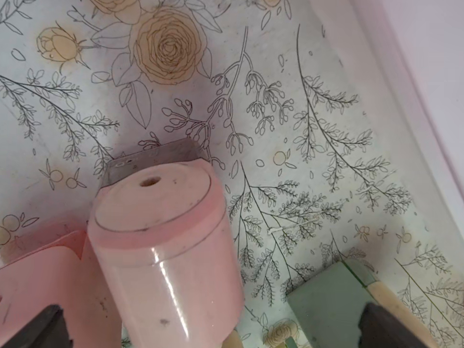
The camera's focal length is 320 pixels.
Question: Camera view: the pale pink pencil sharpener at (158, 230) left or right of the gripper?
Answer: Left

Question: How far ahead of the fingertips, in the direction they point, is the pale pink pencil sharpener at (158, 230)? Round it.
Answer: 2 cm

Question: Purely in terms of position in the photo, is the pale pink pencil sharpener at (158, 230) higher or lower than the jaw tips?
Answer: Higher

